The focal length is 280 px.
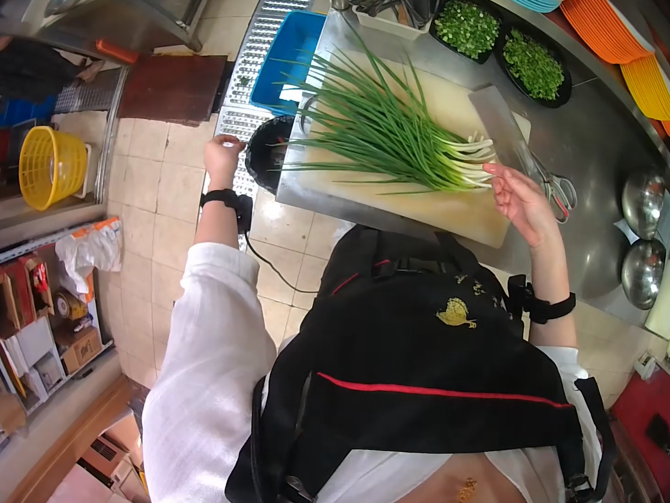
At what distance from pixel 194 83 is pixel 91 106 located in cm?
92.6

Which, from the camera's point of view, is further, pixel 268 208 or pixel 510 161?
pixel 268 208

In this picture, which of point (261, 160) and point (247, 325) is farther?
point (261, 160)

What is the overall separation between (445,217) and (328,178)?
237 millimetres

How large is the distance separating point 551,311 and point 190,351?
1.439 feet

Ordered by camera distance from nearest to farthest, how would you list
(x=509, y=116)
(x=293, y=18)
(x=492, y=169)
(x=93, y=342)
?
(x=492, y=169)
(x=509, y=116)
(x=293, y=18)
(x=93, y=342)

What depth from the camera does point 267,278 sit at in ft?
4.655

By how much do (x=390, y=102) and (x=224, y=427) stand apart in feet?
1.576

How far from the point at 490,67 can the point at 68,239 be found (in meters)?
1.769

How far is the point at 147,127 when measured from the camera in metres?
1.187

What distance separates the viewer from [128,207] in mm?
1314

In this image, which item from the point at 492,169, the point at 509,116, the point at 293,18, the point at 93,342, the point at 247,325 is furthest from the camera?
the point at 93,342

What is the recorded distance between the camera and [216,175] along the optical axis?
17.30 inches

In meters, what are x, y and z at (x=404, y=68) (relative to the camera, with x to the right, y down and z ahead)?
(0.138, -0.351, 0.442)

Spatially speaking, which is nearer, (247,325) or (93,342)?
(247,325)

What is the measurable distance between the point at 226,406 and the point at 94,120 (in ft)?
6.742

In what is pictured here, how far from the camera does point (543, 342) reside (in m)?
0.306

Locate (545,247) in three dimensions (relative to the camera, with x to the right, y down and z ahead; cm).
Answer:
(28.8, -0.7, 30.3)

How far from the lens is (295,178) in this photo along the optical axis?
0.530 m

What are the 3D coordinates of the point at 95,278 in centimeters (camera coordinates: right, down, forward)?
(-166.0, 17.9, 141.6)

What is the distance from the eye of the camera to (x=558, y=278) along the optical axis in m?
0.293

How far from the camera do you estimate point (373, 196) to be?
52.0 cm

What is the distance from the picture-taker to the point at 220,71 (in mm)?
1126
